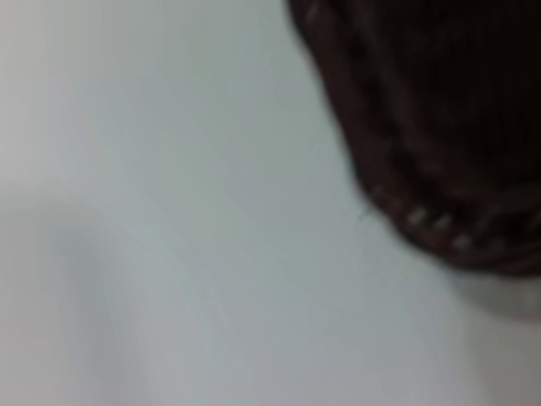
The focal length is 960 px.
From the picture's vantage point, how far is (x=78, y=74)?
0.948ft

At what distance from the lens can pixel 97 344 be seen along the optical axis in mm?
275

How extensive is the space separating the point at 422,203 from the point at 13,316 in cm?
13.9

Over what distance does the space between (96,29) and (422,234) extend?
0.146 m

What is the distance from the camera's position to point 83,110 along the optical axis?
0.287 meters

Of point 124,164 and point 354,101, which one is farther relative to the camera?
point 124,164

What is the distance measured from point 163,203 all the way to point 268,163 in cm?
3.2

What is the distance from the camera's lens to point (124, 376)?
0.273 m

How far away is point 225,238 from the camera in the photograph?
281mm

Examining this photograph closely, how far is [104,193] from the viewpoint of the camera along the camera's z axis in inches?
11.12

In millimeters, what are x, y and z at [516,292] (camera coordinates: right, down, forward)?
(72, 26, 279)

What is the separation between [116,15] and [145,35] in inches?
0.42

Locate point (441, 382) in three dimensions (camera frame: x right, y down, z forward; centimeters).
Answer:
(4.9, 5.1, 27.4)

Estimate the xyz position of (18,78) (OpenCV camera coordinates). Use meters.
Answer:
(-0.073, -0.036, 0.288)

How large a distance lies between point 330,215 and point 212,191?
0.114 feet

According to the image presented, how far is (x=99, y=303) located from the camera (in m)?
0.277

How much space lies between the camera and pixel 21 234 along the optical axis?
280mm

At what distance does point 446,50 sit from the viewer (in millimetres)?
281

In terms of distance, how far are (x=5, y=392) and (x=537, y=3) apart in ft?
0.616

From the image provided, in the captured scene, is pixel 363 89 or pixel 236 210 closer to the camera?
pixel 363 89

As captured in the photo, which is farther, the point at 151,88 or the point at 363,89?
the point at 151,88
